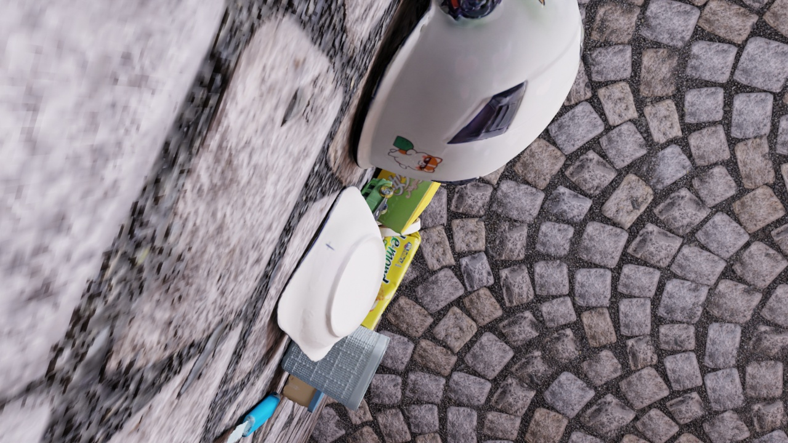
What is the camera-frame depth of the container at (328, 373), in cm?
73.2
